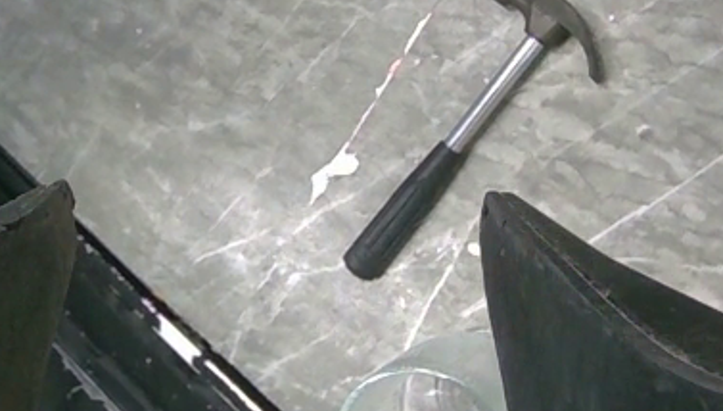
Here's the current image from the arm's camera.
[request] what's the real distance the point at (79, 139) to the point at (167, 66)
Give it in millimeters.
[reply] Approx. 77 millimeters.
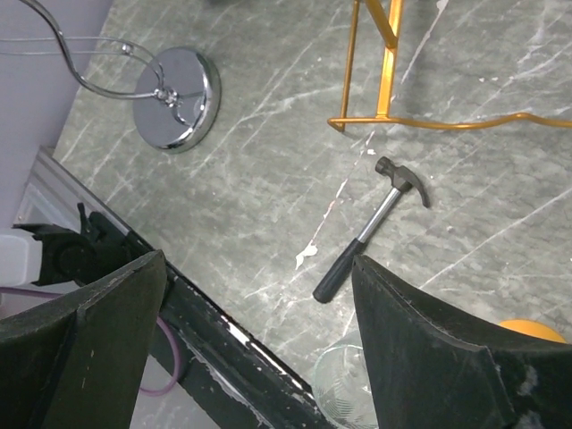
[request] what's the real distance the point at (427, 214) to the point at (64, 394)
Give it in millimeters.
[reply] Approx. 363 millimeters.
